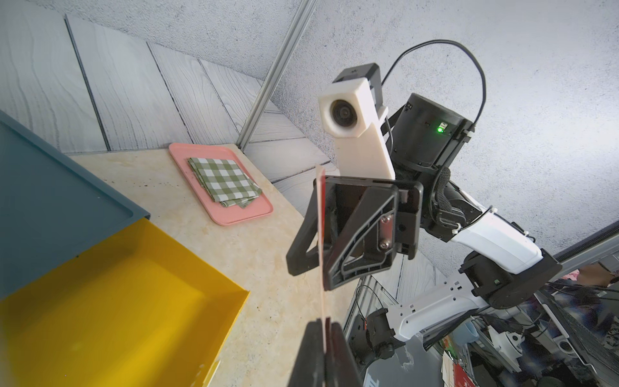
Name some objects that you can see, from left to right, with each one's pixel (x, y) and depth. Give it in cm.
yellow box: [137, 307]; 24.2 cm
green checkered cloth: [225, 183]; 67.2 cm
pink tray: [261, 206]; 71.8 cm

